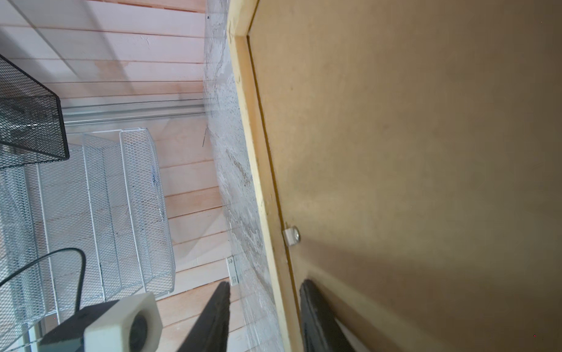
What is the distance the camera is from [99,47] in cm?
30.9

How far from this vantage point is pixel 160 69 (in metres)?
0.389

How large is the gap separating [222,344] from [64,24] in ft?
1.376

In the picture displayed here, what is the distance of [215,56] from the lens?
0.881ft

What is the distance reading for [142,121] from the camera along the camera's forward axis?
0.507 metres

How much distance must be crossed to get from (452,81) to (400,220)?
0.028 m

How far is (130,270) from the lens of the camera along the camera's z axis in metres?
0.464

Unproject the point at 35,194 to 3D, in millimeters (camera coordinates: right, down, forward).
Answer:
(-535, 37, 401)

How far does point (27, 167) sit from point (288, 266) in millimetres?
621

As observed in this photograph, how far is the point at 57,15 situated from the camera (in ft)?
0.802

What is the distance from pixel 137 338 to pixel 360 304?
0.128 m

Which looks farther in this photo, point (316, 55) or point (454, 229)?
point (316, 55)

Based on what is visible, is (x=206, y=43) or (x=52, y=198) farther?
(x=52, y=198)

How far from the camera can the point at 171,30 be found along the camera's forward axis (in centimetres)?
30.6

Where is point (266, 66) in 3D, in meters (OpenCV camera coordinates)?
(-0.007, -0.048, 0.097)

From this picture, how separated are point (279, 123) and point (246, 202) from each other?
0.160m

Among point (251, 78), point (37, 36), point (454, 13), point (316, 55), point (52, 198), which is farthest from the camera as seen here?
point (52, 198)

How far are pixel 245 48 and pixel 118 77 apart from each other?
1.406ft

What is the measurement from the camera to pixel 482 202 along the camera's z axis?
0.121 feet

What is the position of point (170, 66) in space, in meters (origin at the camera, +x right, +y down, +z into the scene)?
(-0.220, -0.203, 0.386)

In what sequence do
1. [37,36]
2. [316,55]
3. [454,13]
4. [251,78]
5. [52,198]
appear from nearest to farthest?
[454,13], [316,55], [251,78], [37,36], [52,198]

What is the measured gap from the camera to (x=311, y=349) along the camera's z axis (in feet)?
0.264

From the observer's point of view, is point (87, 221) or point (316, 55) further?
point (87, 221)
